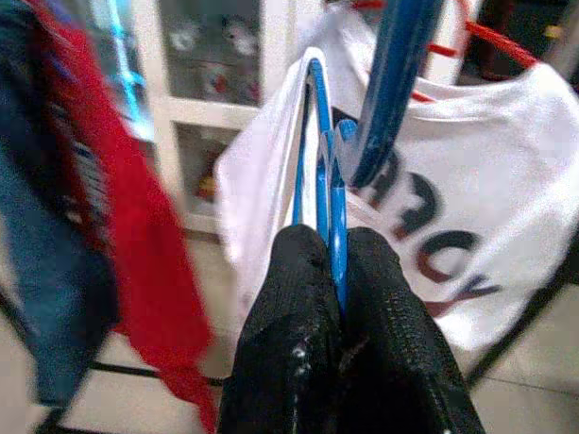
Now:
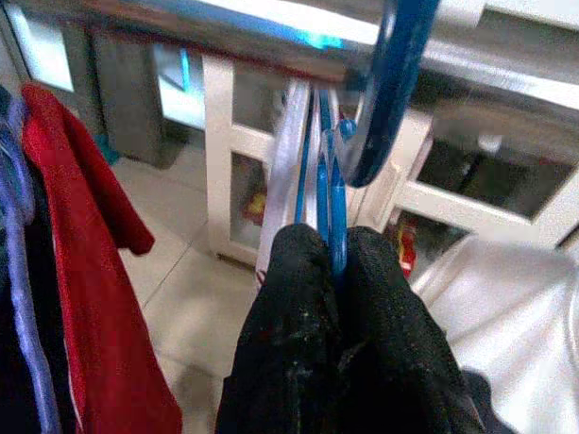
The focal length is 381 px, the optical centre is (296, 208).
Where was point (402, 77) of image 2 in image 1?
on the gripper
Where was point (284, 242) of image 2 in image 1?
on the gripper
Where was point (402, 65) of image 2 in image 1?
on the gripper
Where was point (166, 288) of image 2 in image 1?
hidden
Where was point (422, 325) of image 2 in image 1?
on the gripper
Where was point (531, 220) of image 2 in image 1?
hidden
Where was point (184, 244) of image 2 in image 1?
hidden
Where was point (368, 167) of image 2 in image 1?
on the gripper
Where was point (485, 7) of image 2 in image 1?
out of view
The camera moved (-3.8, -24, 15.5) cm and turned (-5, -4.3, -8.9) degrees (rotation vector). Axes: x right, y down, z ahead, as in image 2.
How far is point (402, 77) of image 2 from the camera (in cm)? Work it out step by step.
Match in image 1: it moves with the camera, so can't triangulate
Depth by eye ≈ 6.3 cm
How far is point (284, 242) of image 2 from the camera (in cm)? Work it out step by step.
Match in image 1: it moves with the camera, so can't triangulate
Depth by eye ≈ 8.3 cm
